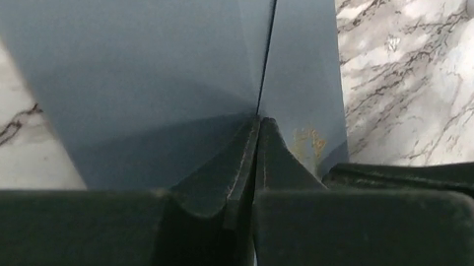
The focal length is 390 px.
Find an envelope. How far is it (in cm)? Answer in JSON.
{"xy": [157, 33], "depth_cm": 11.8}
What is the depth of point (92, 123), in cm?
11.4
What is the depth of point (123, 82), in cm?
11.6
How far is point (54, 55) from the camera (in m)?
0.102
